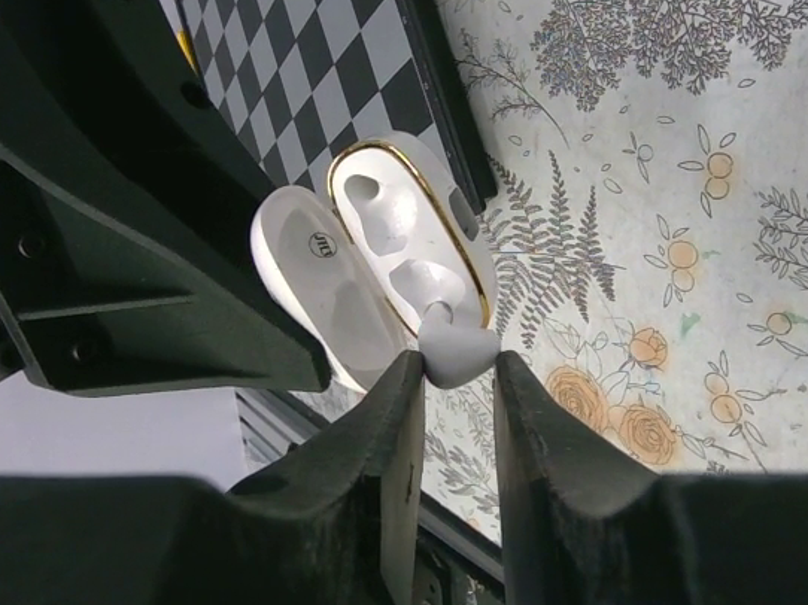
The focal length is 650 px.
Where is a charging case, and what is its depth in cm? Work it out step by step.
Position in the image: (376, 255)
Edge pixels: (289, 312), (468, 207)
Size in the image = sqrt((468 - 289)^2 + (312 - 207)^2) = 208 px
True size: about 4.7 cm
Distance = focal length * true size / size in the image = 650 * 4.7 / 208 = 14.7 cm
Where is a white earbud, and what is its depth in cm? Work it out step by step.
Position in the image: (459, 349)
Edge pixels: (420, 333), (484, 370)
Size in the image = sqrt((484 - 420)^2 + (370 - 333)^2) = 74 px
True size: about 1.7 cm
Distance = focal length * true size / size in the image = 650 * 1.7 / 74 = 14.9 cm
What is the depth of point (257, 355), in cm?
14.9
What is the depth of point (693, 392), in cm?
25.4
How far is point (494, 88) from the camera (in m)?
0.31
